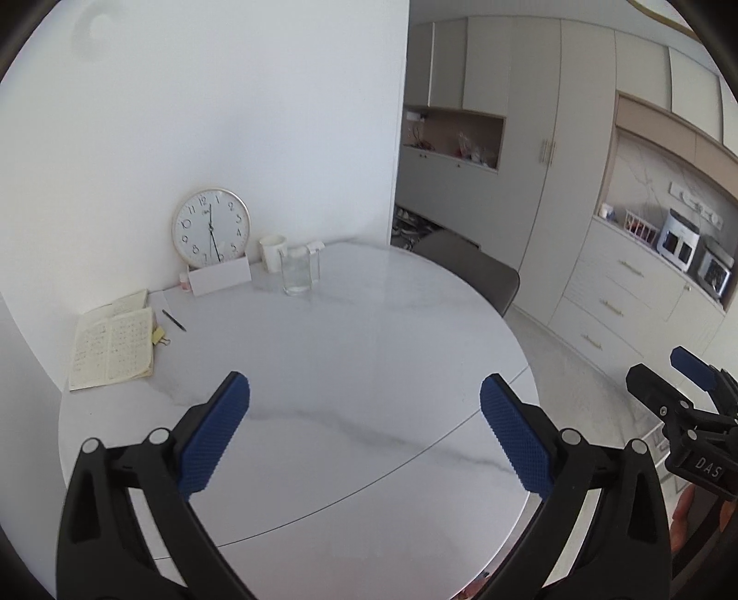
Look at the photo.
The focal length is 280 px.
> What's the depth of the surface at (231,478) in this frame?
roughly 0.364 m
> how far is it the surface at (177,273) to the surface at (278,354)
roughly 0.498 m
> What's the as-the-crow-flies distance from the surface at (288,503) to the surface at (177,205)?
roughly 0.807 m
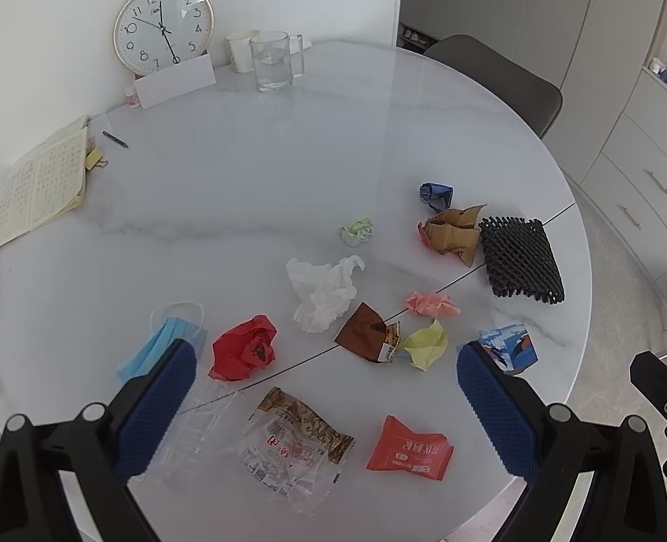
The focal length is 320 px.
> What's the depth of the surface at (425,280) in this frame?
roughly 0.374 m
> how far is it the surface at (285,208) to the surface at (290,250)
roughly 0.071 m
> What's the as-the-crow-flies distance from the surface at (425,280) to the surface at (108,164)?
roughly 0.609 m
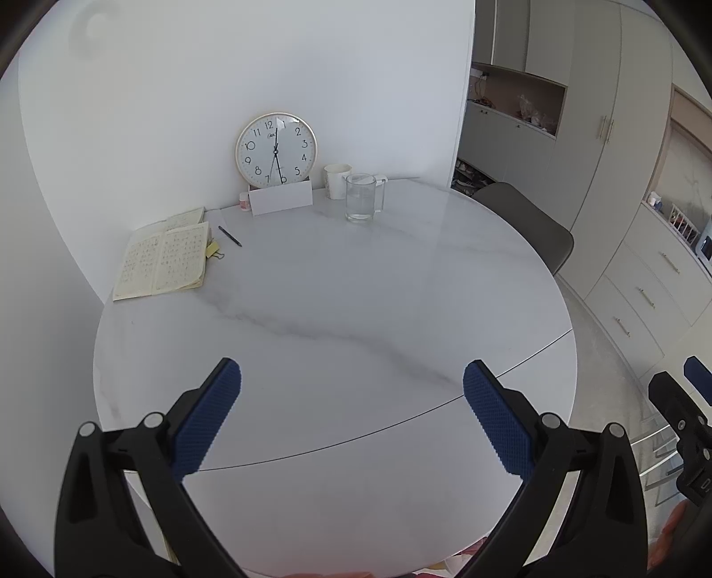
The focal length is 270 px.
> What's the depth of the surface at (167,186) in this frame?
roughly 0.695 m
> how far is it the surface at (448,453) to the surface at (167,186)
roughly 1.009 m
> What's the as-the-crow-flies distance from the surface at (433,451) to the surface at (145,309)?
roughly 0.674 m
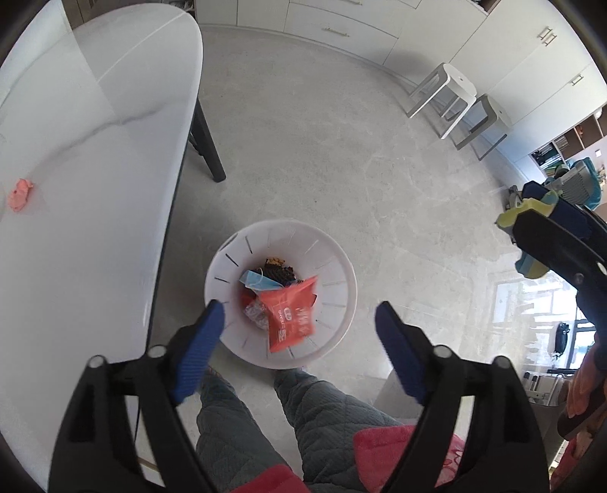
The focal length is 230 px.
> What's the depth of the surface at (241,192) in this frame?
roughly 0.947 m
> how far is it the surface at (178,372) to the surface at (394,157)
roughly 1.328 m
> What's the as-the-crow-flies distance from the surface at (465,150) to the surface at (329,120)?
roughly 1.104 m
